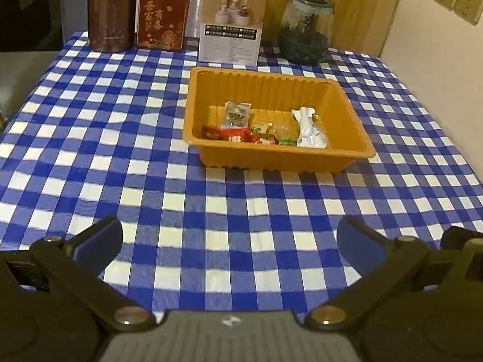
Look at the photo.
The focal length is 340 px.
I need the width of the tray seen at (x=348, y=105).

about 27.8 centimetres

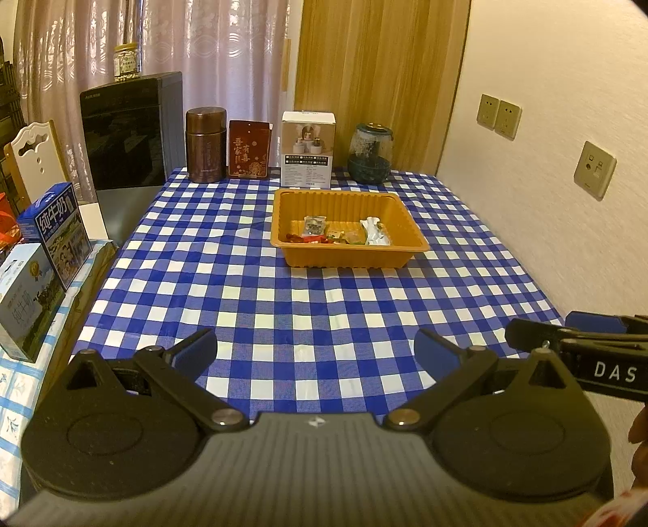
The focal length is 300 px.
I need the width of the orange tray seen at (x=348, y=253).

about 28.0 centimetres

